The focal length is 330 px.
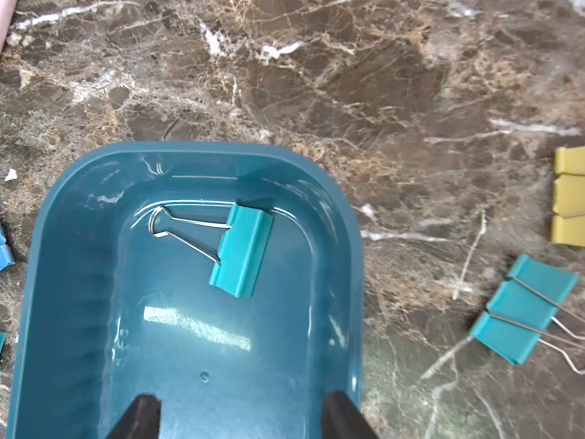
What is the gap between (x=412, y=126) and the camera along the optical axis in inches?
8.89

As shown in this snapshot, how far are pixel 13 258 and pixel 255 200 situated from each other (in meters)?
0.188

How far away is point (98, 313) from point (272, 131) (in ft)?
0.518

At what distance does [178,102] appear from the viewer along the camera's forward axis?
23.0 cm

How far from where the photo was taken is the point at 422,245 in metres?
0.217

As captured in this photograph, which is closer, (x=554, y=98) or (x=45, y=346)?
(x=45, y=346)

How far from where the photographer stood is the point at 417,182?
0.222 metres

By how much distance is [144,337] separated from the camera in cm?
20.5

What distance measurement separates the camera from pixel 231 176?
188mm

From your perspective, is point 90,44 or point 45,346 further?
point 90,44

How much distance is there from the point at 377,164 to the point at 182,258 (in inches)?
5.43

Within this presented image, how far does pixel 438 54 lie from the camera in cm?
23.1

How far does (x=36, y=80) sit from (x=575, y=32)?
0.366m

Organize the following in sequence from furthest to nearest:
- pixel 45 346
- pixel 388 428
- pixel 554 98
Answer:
pixel 554 98 → pixel 388 428 → pixel 45 346

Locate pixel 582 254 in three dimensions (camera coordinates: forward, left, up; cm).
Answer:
(21.7, -15.8, -1.9)

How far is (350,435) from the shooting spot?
0.077 metres

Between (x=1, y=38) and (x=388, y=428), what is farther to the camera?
(x=1, y=38)

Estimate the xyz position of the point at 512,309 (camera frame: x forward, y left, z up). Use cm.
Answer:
(20.2, -11.5, -4.6)

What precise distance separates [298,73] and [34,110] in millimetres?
205

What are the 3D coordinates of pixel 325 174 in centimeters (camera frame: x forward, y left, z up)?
(15.6, -1.4, 1.9)

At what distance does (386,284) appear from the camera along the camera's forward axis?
8.45 inches

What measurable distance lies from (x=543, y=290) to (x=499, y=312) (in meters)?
0.023

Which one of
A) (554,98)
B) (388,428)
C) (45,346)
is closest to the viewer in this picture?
(45,346)
